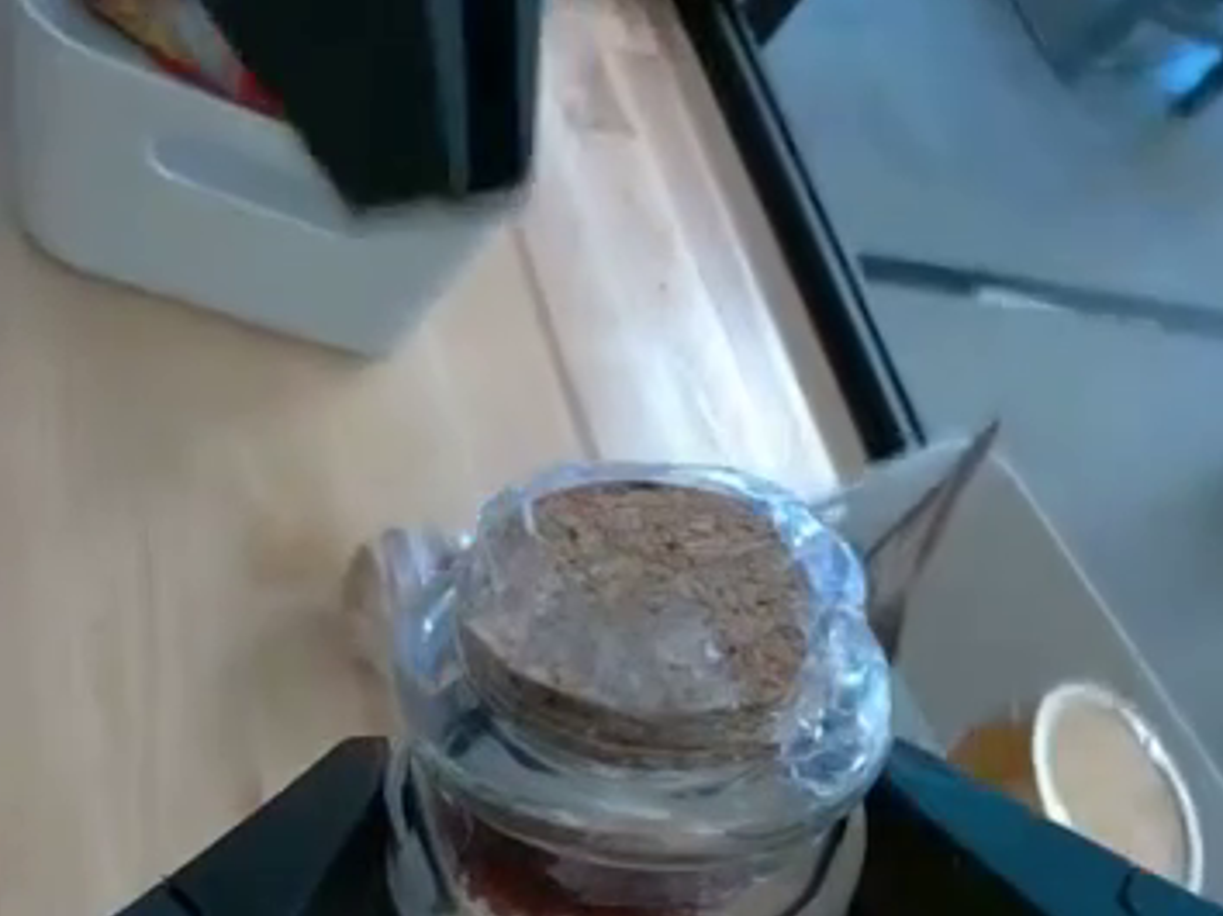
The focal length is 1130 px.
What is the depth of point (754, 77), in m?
0.518
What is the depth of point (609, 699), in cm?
7.5
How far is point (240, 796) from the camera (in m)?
0.283
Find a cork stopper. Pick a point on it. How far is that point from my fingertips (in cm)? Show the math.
Where the fingertips would meet: at (635, 797), depth ≈ 10.9 cm
Cork stopper: at (637, 623), depth ≈ 8.1 cm
Ahead = object depth - fingertip depth = 8.1 - 10.9 = -2.8 cm
Right of the fingertips ≈ -0.3 cm
Down from the fingertips ≈ -1.7 cm
Straight-line distance = sqrt(ahead^2 + right^2 + down^2) = sqrt((-2.8)^2 + (-0.3)^2 + (-1.7)^2) = 3.3 cm
